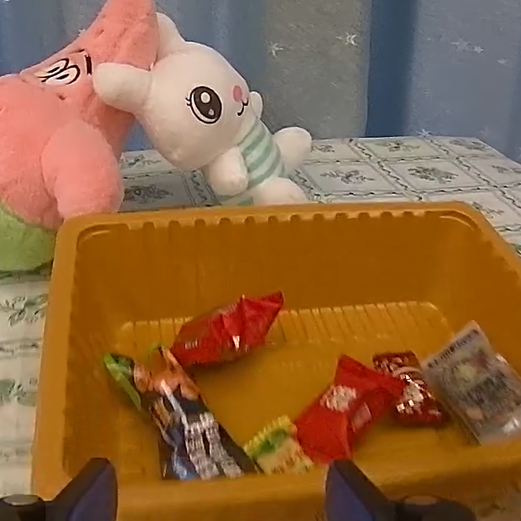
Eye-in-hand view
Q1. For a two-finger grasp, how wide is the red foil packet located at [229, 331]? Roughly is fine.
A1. 3 cm

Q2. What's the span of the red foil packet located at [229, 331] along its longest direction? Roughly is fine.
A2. 7 cm

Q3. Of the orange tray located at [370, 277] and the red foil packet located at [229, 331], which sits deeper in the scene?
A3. the orange tray

